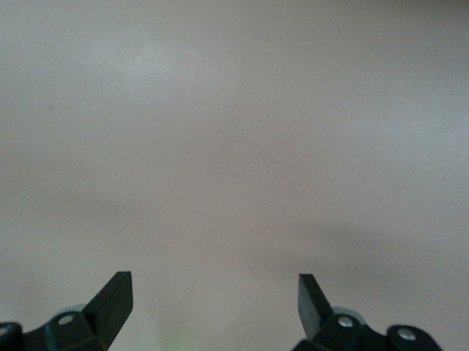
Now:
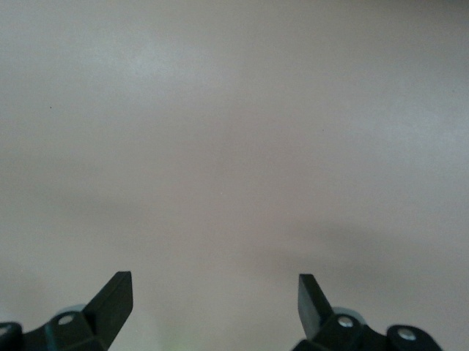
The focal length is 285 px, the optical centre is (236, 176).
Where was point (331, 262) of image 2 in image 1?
[331, 262]
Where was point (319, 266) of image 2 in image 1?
[320, 266]
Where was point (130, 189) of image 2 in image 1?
[130, 189]
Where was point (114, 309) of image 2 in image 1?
on the gripper
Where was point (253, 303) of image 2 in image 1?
[253, 303]
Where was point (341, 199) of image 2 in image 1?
[341, 199]
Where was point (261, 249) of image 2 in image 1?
[261, 249]
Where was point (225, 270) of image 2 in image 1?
[225, 270]
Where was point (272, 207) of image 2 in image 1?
[272, 207]
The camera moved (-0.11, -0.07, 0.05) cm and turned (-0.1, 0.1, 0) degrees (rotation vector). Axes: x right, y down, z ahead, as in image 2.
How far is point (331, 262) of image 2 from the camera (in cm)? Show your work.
In image 1: (331, 262)
Lens distortion: small
Corrected for the turn = (331, 262) rotated by (0.1, -0.1, 0) degrees = (330, 261)
Parallax in x = 330 - 331 = -1 px, too small to triangulate
Depth by eye ≈ 56.0 cm
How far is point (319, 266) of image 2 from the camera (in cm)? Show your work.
In image 1: (320, 266)
Lens distortion: small
Corrected for the turn = (320, 266) rotated by (0.1, -0.1, 0) degrees = (319, 265)
Parallax in y = 265 - 266 = -1 px, too small to triangulate
Depth by eye ≈ 56.3 cm
